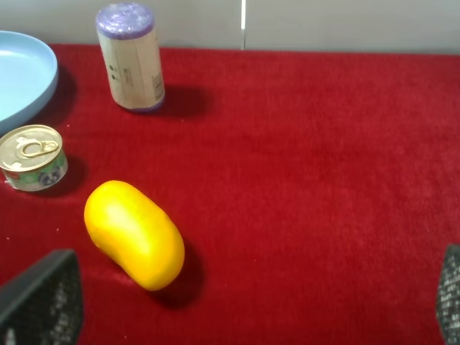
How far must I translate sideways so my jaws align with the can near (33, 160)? Left: 8.4 inches.
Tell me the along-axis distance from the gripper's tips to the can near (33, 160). 13.0 inches.
